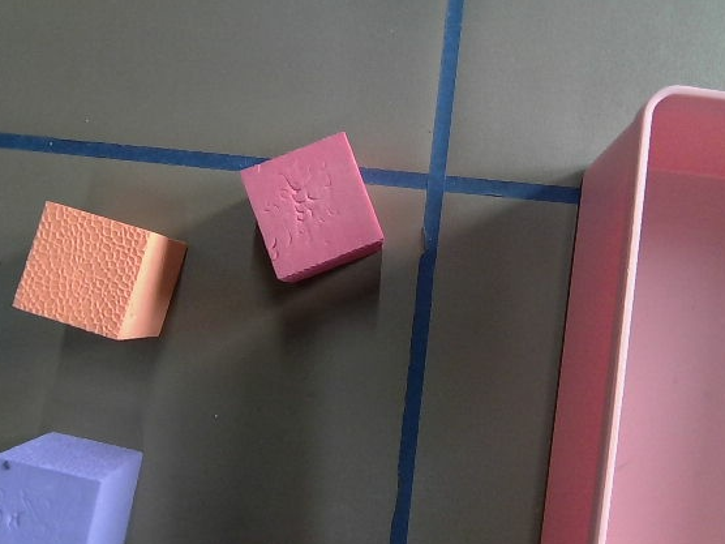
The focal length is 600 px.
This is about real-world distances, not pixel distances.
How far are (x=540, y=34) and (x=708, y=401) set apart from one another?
24.2 centimetres

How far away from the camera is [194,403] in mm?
368

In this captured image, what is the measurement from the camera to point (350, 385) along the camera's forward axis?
36.7 centimetres

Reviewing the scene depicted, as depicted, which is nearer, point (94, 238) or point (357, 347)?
point (94, 238)

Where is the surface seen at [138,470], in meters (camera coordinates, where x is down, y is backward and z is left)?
(0.122, -0.367, 0.138)

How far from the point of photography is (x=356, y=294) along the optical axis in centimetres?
37.0

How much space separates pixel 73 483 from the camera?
1.020 ft

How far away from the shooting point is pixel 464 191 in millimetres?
372

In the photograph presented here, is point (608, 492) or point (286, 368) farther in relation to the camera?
point (286, 368)

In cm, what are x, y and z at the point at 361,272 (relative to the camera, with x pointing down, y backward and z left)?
(0.0, -37.0, 0.0)

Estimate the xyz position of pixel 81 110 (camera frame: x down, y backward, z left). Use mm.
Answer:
(-103, -380, 179)

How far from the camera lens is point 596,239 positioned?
32.3 cm

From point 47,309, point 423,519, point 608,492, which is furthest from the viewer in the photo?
point 423,519

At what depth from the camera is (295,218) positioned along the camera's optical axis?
1.035ft

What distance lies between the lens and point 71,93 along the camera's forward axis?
1.250ft

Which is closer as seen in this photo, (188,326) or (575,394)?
(575,394)

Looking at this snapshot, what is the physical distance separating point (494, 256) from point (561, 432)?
109mm

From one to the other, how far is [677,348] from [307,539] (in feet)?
0.815

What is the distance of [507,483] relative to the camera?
0.362m

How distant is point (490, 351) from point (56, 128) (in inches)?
12.06

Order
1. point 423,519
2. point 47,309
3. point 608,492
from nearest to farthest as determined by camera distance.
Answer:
point 608,492 → point 47,309 → point 423,519

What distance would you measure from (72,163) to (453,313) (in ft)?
0.844

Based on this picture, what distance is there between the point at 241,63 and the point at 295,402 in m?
0.215
